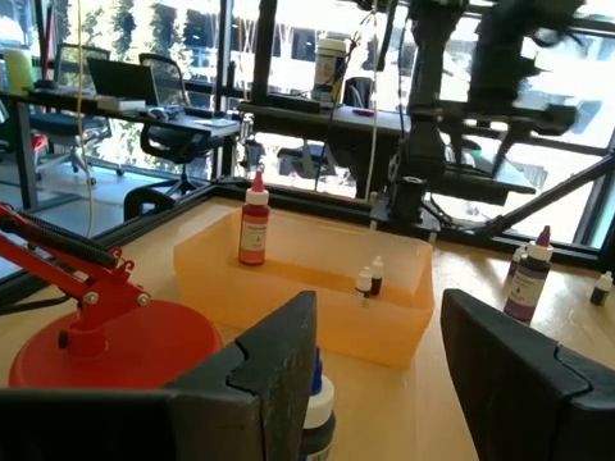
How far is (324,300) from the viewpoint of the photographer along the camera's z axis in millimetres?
366

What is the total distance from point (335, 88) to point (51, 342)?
1.26m

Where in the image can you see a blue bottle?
(318,397)

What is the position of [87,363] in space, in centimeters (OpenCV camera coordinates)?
(-15.5, 9.4, 30.0)

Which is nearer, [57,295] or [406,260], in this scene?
[57,295]

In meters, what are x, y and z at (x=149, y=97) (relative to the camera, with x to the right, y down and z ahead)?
(-0.828, -0.697, 2.233)

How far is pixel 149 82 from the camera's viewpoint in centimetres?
221.0

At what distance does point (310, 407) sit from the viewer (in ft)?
0.65

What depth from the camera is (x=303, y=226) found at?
1.847ft

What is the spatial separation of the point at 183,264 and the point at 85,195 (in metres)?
3.15

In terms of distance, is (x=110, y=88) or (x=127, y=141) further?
(x=127, y=141)

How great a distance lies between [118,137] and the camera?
11.329 ft

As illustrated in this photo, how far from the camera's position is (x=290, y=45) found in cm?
311.9

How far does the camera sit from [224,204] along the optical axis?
2.558 feet

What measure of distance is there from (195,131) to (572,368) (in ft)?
6.65

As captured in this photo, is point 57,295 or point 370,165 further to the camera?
point 370,165

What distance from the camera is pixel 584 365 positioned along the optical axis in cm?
6.2

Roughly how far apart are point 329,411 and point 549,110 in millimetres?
419
